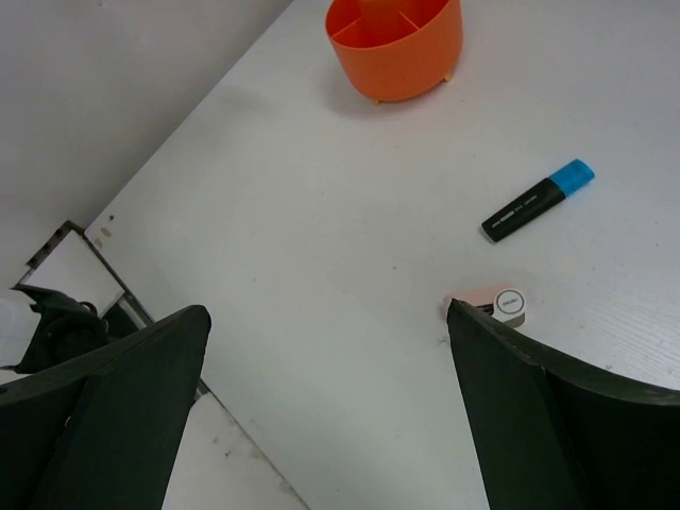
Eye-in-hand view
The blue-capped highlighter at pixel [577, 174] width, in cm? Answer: about 2.4 cm
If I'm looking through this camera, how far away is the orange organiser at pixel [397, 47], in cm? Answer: about 42.5 cm
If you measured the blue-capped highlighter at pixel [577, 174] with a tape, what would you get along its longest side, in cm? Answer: about 10.8 cm
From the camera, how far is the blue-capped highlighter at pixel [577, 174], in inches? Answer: about 14.8 in
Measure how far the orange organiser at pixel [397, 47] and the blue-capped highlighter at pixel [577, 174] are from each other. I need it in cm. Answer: about 21.5 cm
